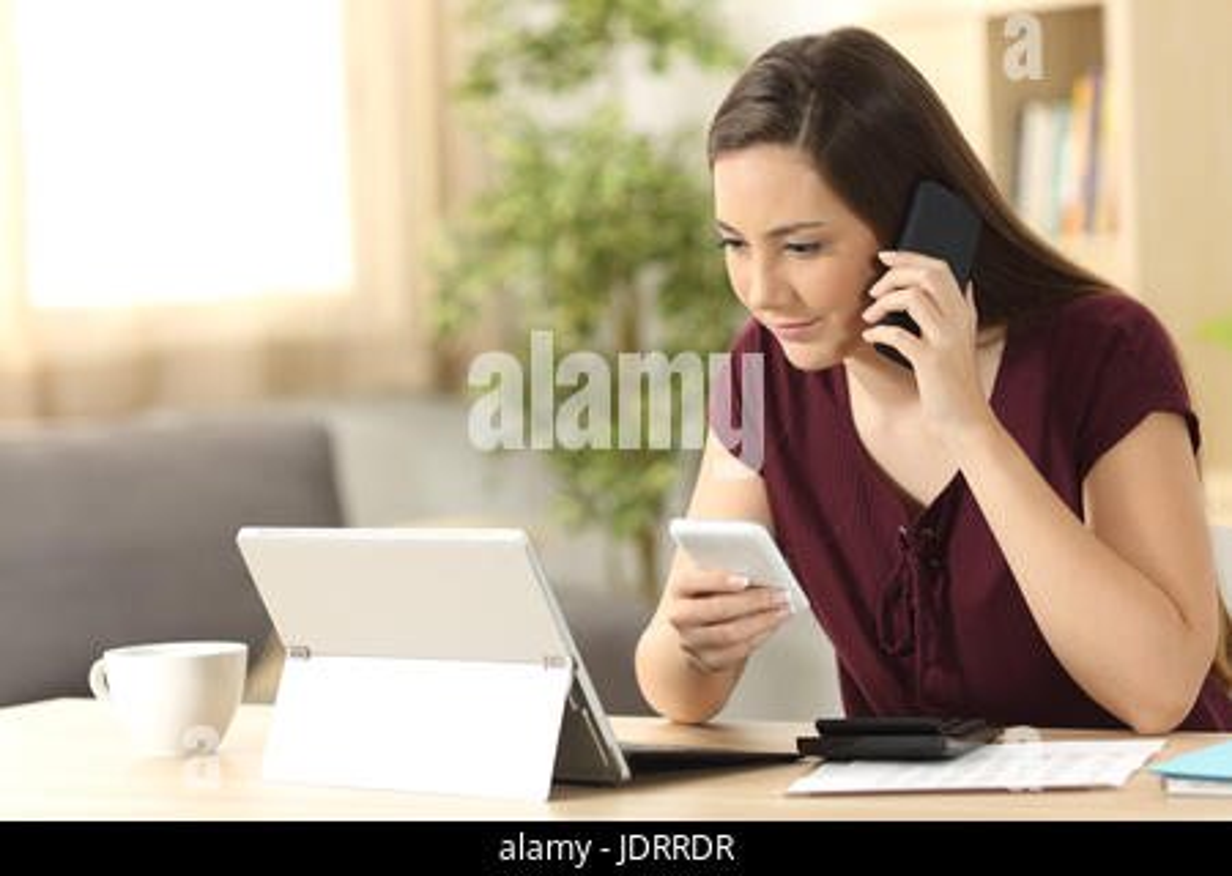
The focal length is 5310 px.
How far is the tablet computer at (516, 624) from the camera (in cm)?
352.7
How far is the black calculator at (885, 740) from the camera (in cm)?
354.2
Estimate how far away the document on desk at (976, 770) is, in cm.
349.6
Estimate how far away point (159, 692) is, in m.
3.692
